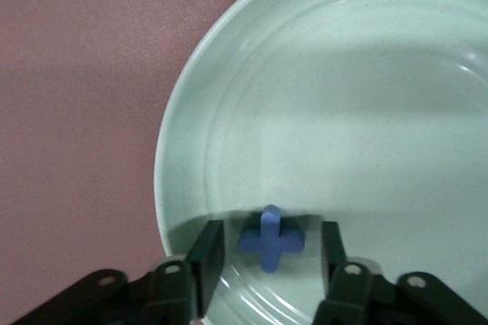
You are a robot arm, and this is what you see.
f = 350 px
<question>Sideways move to line up with the plate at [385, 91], please. Report lengths in cm.</question>
<answer>5.0 cm to the right</answer>
<question>Estimate how far from the lens the plate is. Report lengths in cm.</question>
<answer>Roughly 14.9 cm</answer>
<question>What vertical jog, in the gripper's own frame, puts the fingertips in line with the plate, in cm?</question>
<answer>7.6 cm up</answer>
